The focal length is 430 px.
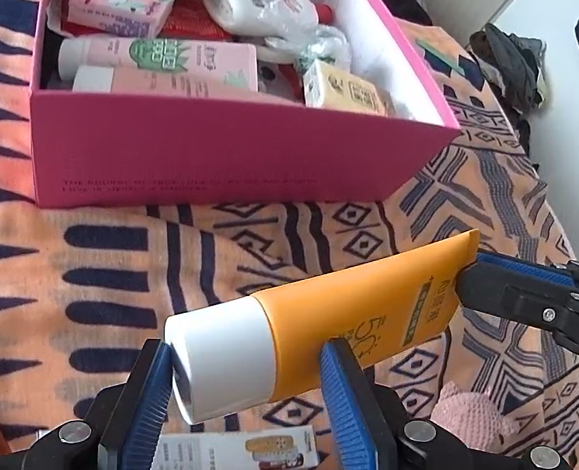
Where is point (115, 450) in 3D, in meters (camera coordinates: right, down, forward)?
(-0.032, 0.041, 0.070)

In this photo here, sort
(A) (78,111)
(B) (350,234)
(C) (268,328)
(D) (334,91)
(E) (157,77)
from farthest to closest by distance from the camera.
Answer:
1. (B) (350,234)
2. (D) (334,91)
3. (E) (157,77)
4. (A) (78,111)
5. (C) (268,328)

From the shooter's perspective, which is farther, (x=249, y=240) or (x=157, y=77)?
(x=249, y=240)

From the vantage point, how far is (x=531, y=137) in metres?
1.554

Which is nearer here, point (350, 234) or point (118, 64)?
point (118, 64)

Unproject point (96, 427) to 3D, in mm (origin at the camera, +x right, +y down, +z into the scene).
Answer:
(-39, 40, 77)

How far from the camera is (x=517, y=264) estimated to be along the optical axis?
17.1cm

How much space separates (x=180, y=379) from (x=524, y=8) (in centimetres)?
199.5

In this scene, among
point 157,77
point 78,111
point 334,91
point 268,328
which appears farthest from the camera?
point 334,91

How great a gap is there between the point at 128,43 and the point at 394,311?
10.12 inches

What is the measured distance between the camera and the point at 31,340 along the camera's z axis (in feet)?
0.695

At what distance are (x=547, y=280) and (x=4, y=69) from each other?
1.270 ft

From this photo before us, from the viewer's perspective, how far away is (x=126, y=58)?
271mm

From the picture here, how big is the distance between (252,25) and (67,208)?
0.682 feet

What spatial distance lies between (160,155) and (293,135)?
0.262 feet

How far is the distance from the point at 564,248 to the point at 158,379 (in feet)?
1.925

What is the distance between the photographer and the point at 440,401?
304mm

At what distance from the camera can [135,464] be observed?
0.243ft

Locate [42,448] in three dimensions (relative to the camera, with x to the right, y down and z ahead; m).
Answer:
(-0.046, 0.041, 0.065)

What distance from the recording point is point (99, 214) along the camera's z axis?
0.846ft

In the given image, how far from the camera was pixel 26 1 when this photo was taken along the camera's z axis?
329 millimetres

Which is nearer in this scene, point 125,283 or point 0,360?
point 0,360

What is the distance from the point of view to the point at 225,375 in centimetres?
11.0
